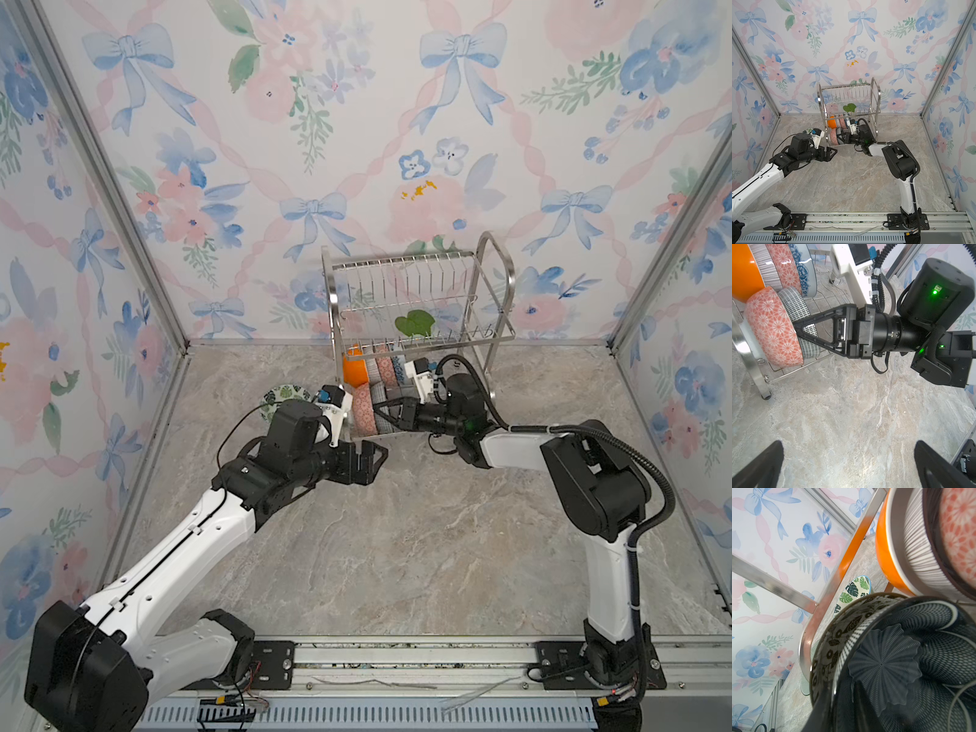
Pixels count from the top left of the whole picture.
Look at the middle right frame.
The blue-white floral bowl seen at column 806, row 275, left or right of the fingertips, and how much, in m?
0.078 m left
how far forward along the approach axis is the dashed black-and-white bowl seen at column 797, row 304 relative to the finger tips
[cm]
14.2 cm
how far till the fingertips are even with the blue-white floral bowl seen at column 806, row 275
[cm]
23.6 cm
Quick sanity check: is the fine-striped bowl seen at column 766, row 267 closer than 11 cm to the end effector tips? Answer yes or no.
no
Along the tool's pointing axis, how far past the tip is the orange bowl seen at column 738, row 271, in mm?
170 mm
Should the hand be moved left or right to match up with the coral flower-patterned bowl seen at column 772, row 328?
left
